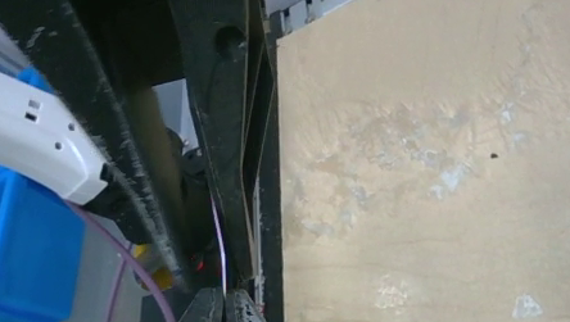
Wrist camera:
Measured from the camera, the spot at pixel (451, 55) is 48 centimetres away.
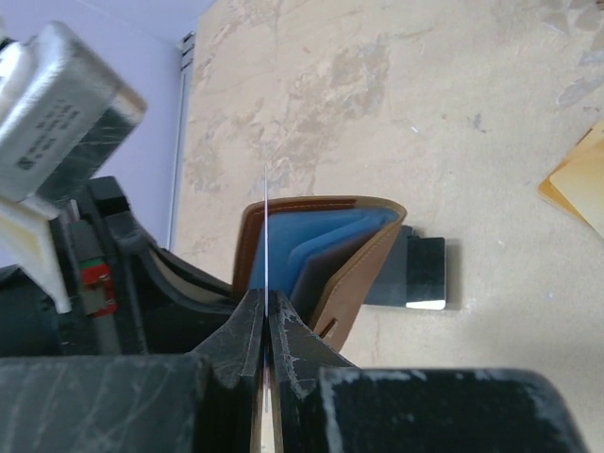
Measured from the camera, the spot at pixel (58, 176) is 10 centimetres away.
